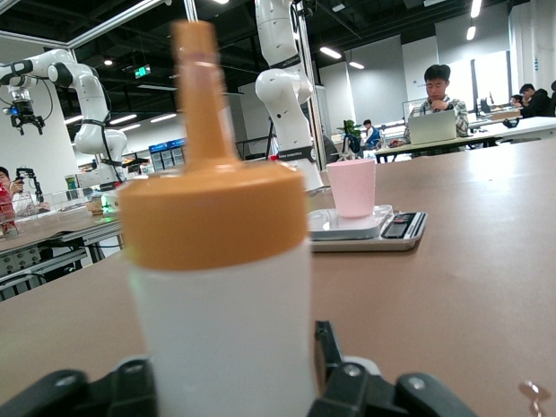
Need to know the nearer one: the bottle at pixel [221, 308] or the cup at pixel [351, 186]. Return JSON.
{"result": "bottle"}

Check which of the spot at [401, 386] and the scale at pixel [392, 231] is farther from the camera. Return JSON.
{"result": "scale at pixel [392, 231]"}

What distance separates the spot at [458, 209] from the camera, in mm? Return JSON.
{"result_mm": 618}

The spot at [345, 392] is how far from the camera, in mm? Return JSON.
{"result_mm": 101}

Between the spot at [209, 315] and the spot at [390, 210], which is nearer the lens? Return JSON.
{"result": "spot at [209, 315]"}

Need to know the nearer one: the spot at [137, 204] or the spot at [265, 34]. Return JSON.
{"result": "spot at [137, 204]"}

